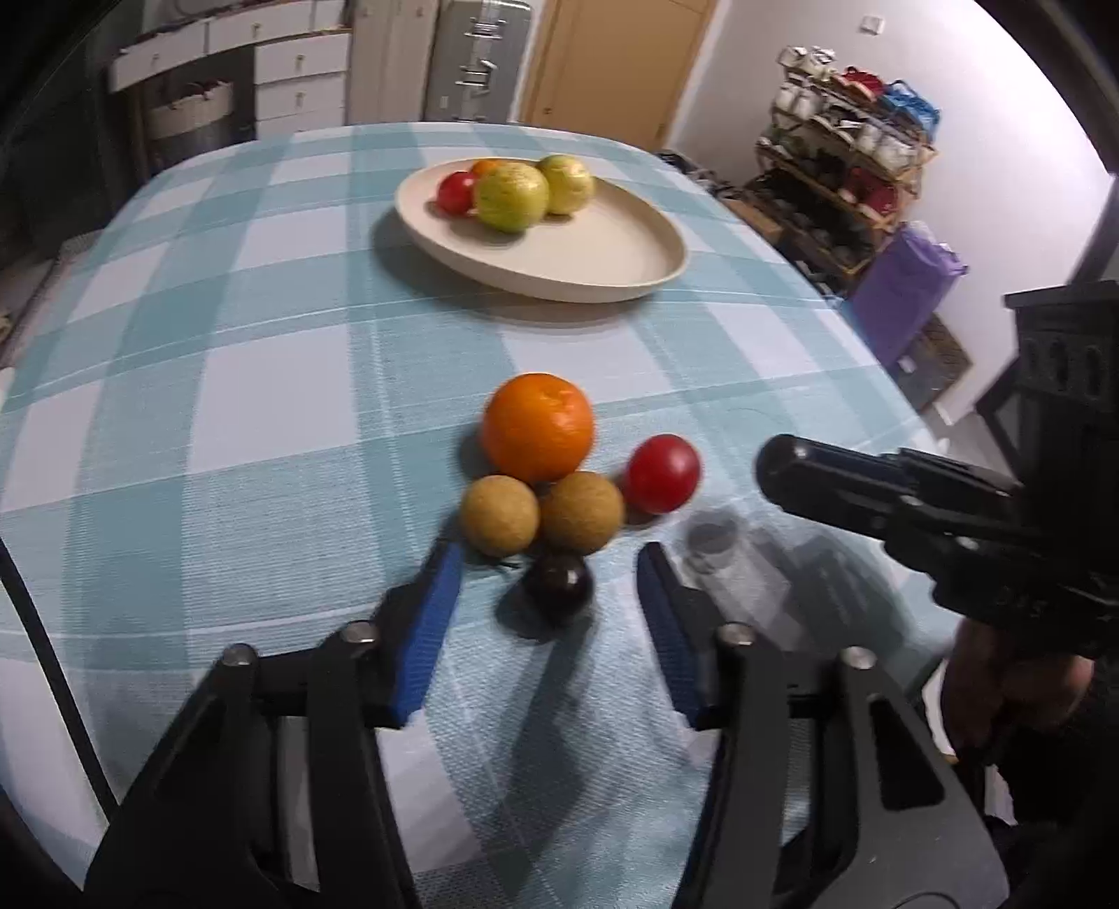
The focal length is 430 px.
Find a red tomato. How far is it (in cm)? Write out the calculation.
Pixel: (662, 471)
Edge pixels: (644, 514), (680, 437)
Size in the image = √((680 - 644)² + (514 - 437)²) = 85 px
Physical size ≈ 3.2 cm
Distance = focal length · physical size / size in the image = 430 · 3.2 / 85 = 16.2 cm
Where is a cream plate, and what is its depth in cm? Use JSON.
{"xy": [631, 264], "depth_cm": 27.6}
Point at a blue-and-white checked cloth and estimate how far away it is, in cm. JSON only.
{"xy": [245, 391], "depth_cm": 15.4}
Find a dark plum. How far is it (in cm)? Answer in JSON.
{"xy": [557, 587], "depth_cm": 12.0}
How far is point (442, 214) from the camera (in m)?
0.263
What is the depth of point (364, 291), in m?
0.208
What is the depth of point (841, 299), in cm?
86.1
